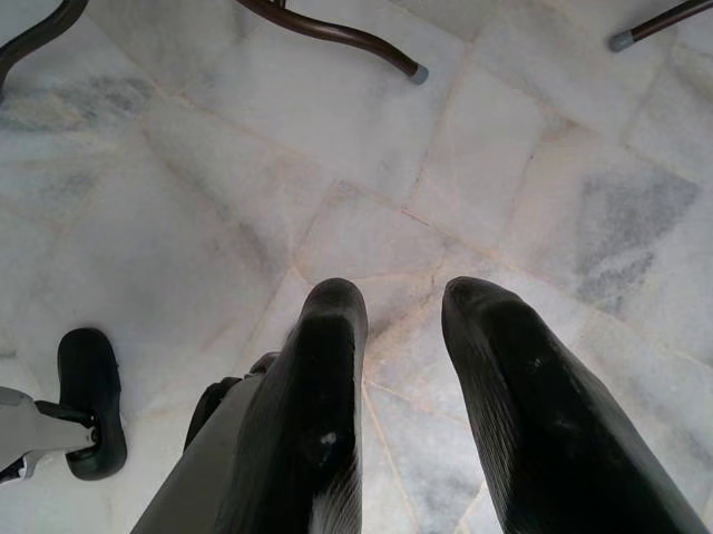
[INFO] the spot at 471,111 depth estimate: 27.4 inches
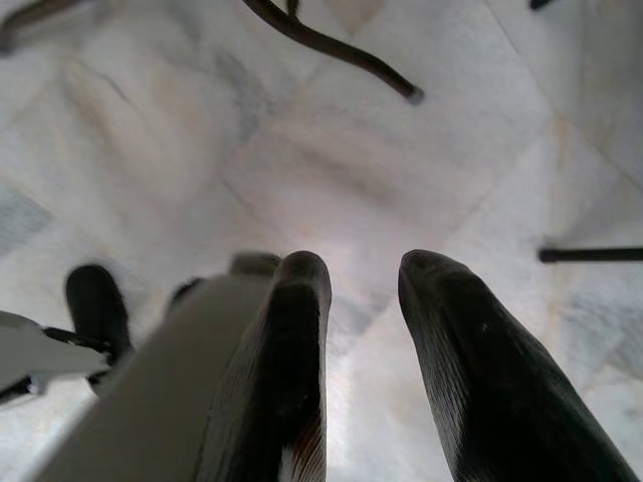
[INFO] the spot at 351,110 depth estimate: 25.2 inches
